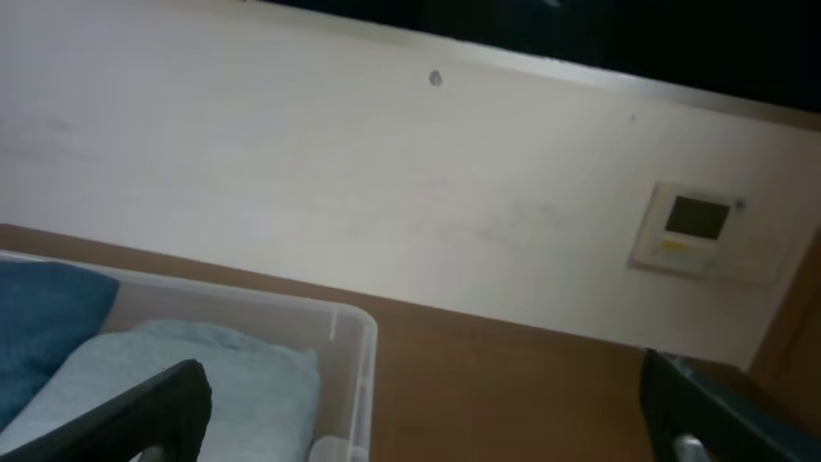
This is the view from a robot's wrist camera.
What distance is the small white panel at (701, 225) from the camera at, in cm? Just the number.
59.5
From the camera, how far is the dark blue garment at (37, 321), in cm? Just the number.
24.2
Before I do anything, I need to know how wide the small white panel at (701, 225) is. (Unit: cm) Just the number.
12.7
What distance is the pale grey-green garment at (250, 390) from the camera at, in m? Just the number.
0.246
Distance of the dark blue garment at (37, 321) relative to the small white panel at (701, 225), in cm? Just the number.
73.4
